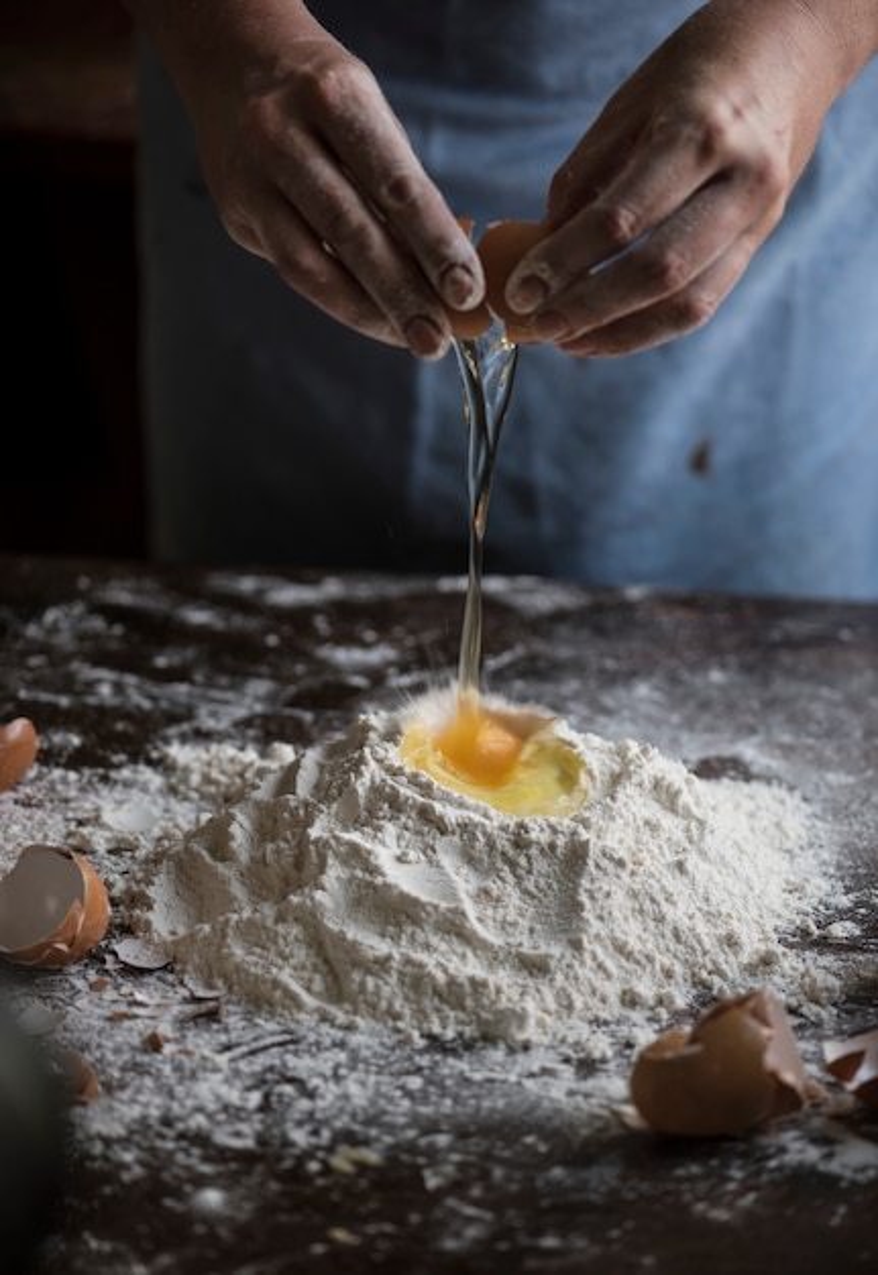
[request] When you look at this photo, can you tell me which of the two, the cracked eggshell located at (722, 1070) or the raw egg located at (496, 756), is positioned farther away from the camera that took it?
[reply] the raw egg
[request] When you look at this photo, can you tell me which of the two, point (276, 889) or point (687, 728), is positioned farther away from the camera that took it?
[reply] point (687, 728)
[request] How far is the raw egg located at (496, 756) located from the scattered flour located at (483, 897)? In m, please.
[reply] 0.087 m
